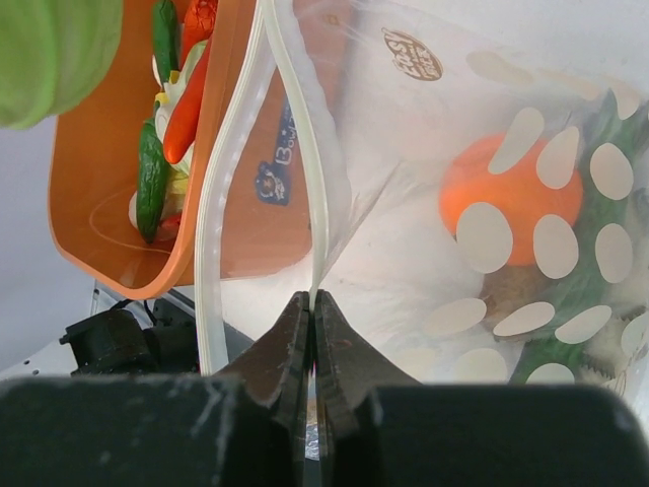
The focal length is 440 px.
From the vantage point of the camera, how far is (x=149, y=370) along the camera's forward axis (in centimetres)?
50.8

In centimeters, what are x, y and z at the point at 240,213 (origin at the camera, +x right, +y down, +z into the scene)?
(-6.8, -2.4, 35.3)

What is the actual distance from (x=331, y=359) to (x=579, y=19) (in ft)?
1.081

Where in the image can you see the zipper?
(319, 162)

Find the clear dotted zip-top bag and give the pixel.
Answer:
[534, 233]

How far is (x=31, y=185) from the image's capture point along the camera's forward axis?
0.654 metres

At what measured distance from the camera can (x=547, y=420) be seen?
0.103ft

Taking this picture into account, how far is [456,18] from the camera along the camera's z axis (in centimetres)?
35.8

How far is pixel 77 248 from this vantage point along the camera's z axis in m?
0.433

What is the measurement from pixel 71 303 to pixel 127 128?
15.17 inches

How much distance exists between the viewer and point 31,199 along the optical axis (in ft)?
2.160

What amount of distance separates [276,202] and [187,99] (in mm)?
114

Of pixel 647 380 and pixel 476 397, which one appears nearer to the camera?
pixel 476 397

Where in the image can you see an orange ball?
(509,198)

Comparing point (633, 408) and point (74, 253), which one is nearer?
point (633, 408)

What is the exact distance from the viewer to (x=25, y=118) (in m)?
0.184

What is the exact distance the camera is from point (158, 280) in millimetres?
314

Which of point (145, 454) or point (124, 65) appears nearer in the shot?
point (145, 454)

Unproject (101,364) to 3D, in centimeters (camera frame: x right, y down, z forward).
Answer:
(-24.4, 13.3, 47.1)

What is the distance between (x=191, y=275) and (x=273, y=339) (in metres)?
0.242

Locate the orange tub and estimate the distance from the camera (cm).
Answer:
[103,193], 50.6 cm
